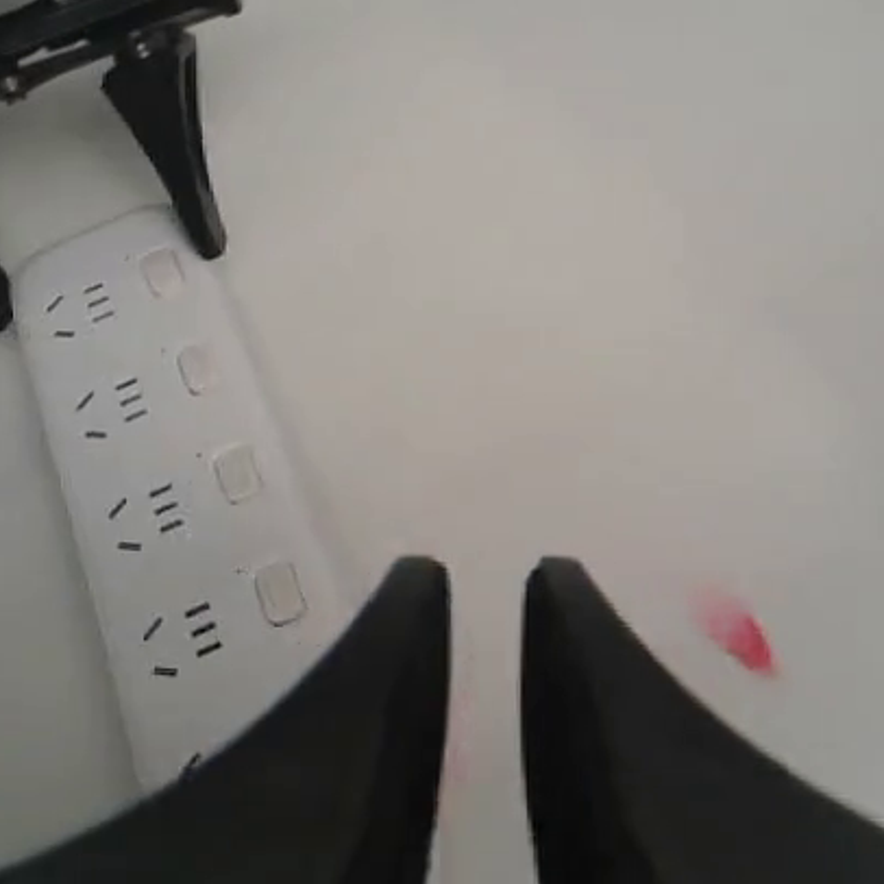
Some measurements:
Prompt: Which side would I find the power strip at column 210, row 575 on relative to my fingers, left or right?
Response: Left.

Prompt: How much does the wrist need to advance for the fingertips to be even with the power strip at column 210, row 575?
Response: 19.1 centimetres.

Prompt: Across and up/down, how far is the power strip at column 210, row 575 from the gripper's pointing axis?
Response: Left: 8.0 centimetres, then down: 9.6 centimetres.

